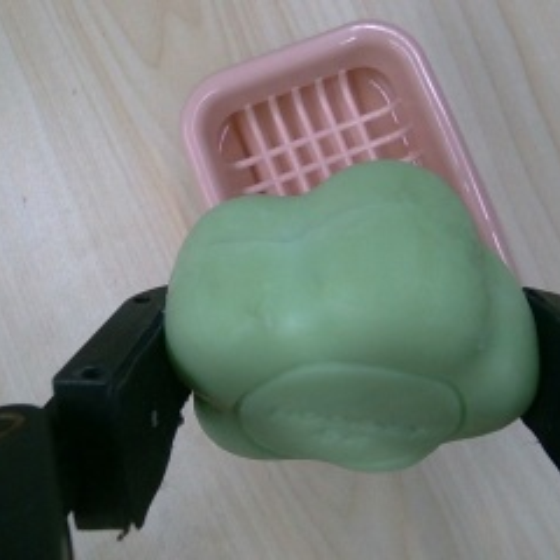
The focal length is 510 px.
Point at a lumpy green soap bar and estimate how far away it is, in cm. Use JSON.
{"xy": [351, 325], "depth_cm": 6.7}
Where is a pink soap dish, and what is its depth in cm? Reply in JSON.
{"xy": [327, 106], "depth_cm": 17.5}
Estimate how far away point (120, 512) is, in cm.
7.0
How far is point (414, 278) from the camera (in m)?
0.066
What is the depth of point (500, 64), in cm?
19.7
